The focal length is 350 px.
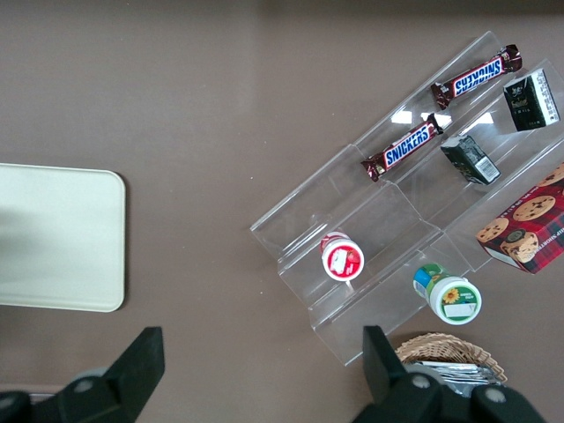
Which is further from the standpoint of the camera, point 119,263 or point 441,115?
point 119,263

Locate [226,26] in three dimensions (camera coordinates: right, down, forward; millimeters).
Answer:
(-99, -298, 574)

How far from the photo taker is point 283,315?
2.071 ft

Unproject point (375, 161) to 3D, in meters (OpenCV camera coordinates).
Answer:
(0.134, -0.071, 0.529)

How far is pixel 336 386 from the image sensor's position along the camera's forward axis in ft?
2.12

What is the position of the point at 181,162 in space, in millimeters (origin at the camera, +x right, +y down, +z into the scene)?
(-184, -80, 606)

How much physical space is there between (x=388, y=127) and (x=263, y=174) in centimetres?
22.4

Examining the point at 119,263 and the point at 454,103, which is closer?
the point at 454,103

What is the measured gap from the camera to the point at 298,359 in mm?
642

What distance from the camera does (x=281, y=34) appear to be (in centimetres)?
57.2

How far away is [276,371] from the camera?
648 millimetres

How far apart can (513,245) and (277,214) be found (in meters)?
0.34

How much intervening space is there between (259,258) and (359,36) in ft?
1.33

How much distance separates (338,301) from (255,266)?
0.544 ft

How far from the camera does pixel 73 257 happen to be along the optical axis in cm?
63.4

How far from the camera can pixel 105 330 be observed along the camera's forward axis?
652mm

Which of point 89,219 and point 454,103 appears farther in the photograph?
point 89,219

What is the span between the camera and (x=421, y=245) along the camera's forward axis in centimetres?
47.8

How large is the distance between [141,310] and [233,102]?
40.9 cm

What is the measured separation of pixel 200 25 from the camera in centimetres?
57.6

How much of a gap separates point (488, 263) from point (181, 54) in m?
0.63
